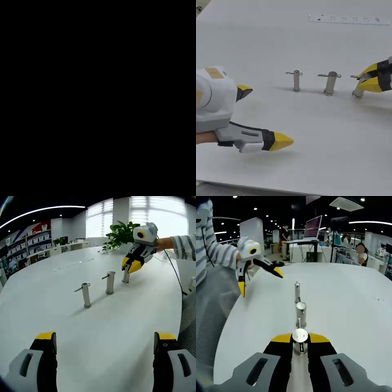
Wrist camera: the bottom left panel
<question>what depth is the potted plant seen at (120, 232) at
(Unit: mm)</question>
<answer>~653mm</answer>
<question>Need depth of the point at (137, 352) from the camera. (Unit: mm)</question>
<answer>~115mm</answer>
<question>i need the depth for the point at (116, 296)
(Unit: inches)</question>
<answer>~9.7in</answer>
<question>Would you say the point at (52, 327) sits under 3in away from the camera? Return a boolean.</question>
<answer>false</answer>
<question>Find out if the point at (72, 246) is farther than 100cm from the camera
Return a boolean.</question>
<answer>true</answer>
